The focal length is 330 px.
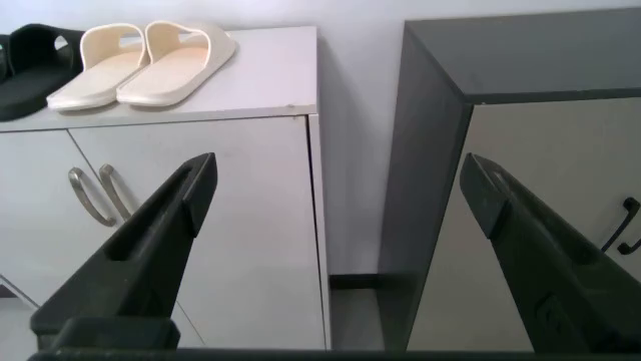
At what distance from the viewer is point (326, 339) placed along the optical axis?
0.89m

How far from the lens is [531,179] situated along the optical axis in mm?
453

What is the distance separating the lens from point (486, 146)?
1.359ft
